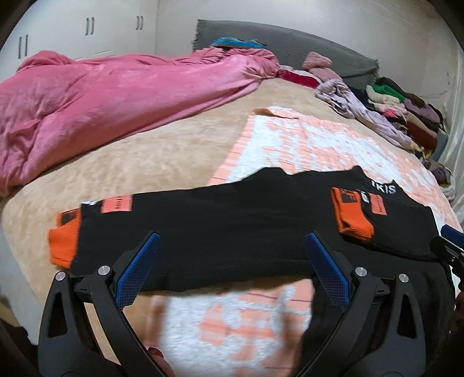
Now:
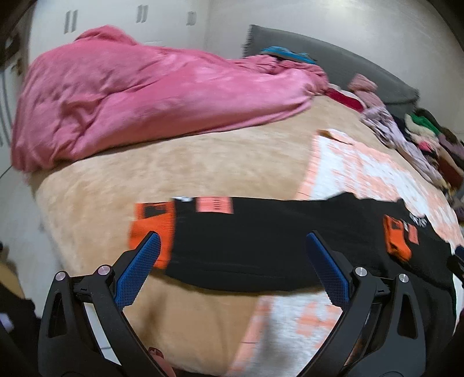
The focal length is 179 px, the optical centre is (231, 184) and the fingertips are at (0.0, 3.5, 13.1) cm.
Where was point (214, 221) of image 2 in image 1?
[115, 220]
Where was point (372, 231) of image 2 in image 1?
[312, 210]
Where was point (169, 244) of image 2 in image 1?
[74, 247]
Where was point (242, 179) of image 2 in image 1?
[153, 174]
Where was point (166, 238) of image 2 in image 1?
[72, 241]
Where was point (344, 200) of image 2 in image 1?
[267, 178]
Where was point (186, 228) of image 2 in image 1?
[89, 230]
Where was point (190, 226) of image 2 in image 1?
[93, 227]
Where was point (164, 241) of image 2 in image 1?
[71, 244]
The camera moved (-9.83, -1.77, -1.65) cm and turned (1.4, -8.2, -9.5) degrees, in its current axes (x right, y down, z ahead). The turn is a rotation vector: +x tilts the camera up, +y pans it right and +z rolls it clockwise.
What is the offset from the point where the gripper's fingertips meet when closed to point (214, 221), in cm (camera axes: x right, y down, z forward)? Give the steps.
Match in image 1: (115, 220)
Lens distortion: too large to triangulate
Depth by eye ~ 20.7 cm
Right of the camera = (x - centre x) * depth / focal length = (214 - 231) * 20.7 / 179 = -2.0 cm
Down from the camera = (y - centre y) * depth / focal length = (221 - 184) * 20.7 / 179 = 4.3 cm
Offset = (right, down, depth) - fingertips = (-2.0, 4.3, 20.7) - (0.0, 3.5, 13.1) = (-2.0, 0.8, 7.6) cm
Is that point where the fingertips would close? no
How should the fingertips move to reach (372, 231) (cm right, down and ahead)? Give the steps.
Match in image 1: (312, 210)
Lens distortion: too large to triangulate
Depth by eye ~ 21.1 cm
Right of the camera ~ 22.4 cm
Down from the camera ~ 7.4 cm
Offset = (right, down, depth) - fingertips = (22.4, 7.4, 21.1) - (0.0, 3.5, 13.1) = (22.4, 3.9, 8.0) cm
Is that point where the fingertips would close? no
